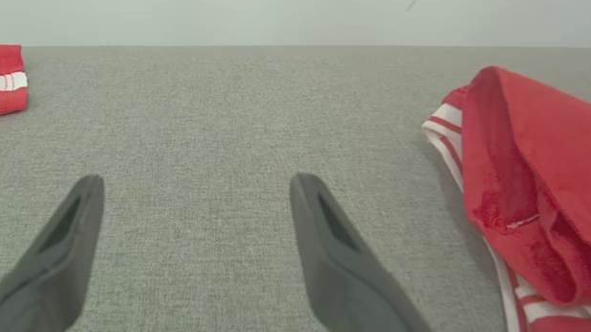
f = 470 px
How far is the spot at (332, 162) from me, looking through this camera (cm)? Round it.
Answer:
Approx. 28 cm.
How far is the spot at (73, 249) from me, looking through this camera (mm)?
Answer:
Approx. 76 mm.
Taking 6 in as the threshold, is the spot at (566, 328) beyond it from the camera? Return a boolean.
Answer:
True
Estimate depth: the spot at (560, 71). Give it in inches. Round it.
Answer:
Approx. 17 in.
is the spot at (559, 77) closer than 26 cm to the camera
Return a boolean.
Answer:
False
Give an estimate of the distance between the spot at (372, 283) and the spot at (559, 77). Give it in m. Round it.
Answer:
Approx. 0.41 m.
